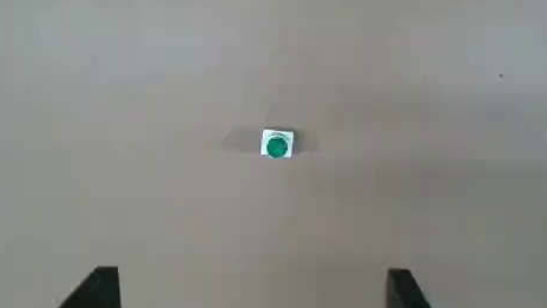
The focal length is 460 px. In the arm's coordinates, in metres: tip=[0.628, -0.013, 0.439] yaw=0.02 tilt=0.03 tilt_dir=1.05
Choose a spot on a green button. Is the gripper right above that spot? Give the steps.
Green button: pixel (276, 145)
Where the gripper would land: (273, 139)
Gap right in the image ≈ 0.004 m
Gap up in the image ≈ -0.007 m
Image right, in the arm's axes = (cos(yaw), sin(yaw)) = (cos(0.02), sin(0.02)) = (1.000, 0.020)
Image up, in the arm's axes = (-sin(yaw), cos(yaw)) = (-0.020, 1.000)
Move = gap right * image right + gap up * image up = 0.004 * (1.000, 0.020) + (-0.007) * (-0.020, 1.000) = (0.004, -0.007) m
Goal = tip + move = (0.628, -0.013) + (0.004, -0.007) = (0.632, -0.020) m
Distance to move = sqrt(0.004^2 + (-0.007)^2) = 0.008 m
Lined up (within 0.02 m)? 0.008 < 0.02, so yes
